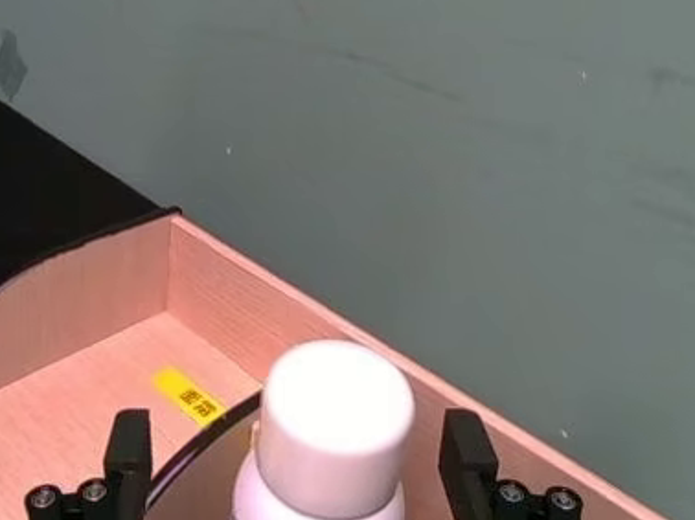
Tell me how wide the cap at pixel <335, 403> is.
3.3cm
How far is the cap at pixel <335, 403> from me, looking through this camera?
16.3cm
